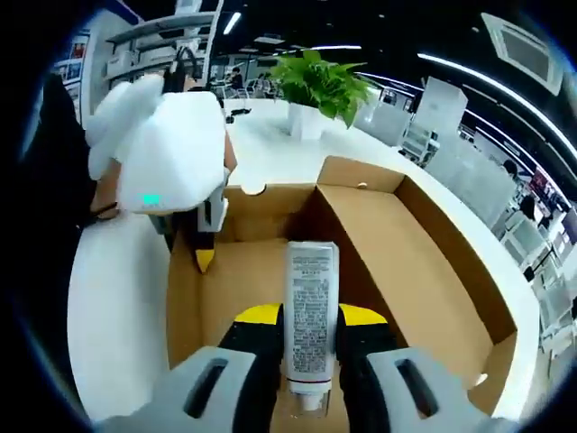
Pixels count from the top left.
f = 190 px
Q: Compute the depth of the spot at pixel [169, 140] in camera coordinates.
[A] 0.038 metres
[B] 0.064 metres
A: [B]
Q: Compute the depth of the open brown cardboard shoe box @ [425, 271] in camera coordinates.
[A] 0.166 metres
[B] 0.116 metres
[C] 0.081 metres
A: [A]
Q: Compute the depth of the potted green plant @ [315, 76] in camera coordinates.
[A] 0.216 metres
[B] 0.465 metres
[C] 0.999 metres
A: [B]
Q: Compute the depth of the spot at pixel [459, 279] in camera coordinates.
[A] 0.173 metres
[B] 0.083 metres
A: [A]
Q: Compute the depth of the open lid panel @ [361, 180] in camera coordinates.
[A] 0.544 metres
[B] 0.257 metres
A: [B]
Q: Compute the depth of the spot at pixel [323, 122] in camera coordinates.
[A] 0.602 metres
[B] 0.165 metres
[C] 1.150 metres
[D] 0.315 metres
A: [A]
